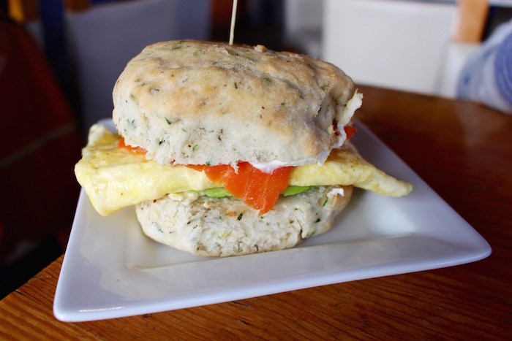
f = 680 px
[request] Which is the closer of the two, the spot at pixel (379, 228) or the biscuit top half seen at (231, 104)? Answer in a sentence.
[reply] For the spot at pixel (379, 228) versus the biscuit top half seen at (231, 104), closer to the camera is the biscuit top half seen at (231, 104).
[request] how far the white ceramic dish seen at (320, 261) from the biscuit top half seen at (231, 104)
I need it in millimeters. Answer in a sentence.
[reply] Measured in 3D, the distance from the white ceramic dish seen at (320, 261) to the biscuit top half seen at (231, 104) is 74 mm.
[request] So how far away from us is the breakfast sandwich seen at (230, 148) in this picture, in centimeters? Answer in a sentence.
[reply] The estimated depth of the breakfast sandwich seen at (230, 148) from the camera is 28.0 cm.
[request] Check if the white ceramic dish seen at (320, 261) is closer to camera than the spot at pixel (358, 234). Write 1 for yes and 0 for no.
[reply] 1
